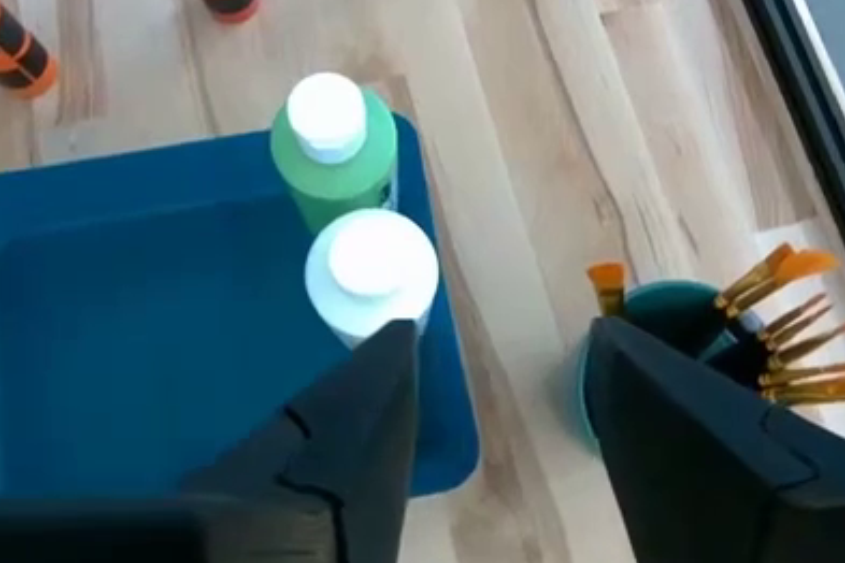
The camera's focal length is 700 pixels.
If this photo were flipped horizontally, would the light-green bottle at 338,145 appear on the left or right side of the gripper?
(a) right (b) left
a
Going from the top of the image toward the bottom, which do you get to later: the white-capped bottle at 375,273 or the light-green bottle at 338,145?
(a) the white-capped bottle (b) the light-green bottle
a
